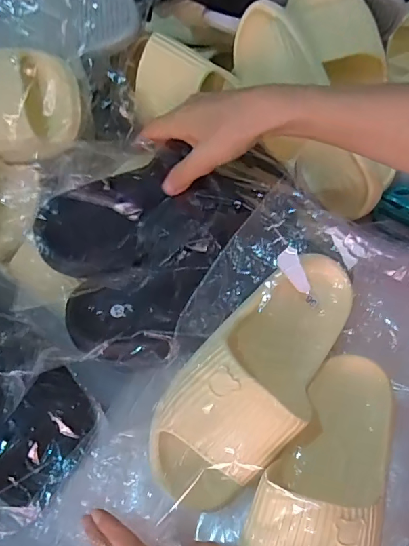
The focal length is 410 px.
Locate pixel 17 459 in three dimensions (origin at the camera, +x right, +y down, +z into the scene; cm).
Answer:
(-16.1, 16.6, 34.7)

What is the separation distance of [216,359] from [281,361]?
0.06m

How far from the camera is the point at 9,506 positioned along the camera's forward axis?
0.33 metres

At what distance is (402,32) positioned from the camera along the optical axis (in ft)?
2.49

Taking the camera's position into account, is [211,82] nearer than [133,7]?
Yes

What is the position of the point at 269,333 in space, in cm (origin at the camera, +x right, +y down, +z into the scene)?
(5.8, 5.6, 34.4)

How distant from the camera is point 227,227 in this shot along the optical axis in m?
0.39

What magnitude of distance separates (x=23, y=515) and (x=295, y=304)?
0.30 metres

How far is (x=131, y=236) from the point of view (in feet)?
1.43

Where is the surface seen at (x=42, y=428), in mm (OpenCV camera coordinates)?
(-143, 143, 361)

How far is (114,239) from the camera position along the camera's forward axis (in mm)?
442

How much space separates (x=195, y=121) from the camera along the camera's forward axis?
42.2 centimetres

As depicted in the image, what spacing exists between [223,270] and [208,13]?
0.39 m

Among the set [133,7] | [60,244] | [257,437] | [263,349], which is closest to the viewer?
[257,437]

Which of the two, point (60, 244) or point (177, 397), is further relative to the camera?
point (60, 244)

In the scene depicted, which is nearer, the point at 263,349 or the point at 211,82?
the point at 263,349

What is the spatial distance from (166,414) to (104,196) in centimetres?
23.4

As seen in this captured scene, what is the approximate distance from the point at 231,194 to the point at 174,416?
0.715 feet

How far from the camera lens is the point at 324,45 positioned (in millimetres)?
544

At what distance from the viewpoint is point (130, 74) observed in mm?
590

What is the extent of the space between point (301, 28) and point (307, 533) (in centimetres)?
53.3

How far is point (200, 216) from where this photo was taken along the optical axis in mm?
415

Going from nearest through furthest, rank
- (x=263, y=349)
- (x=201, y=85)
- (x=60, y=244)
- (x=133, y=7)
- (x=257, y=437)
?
(x=257, y=437) → (x=263, y=349) → (x=60, y=244) → (x=201, y=85) → (x=133, y=7)
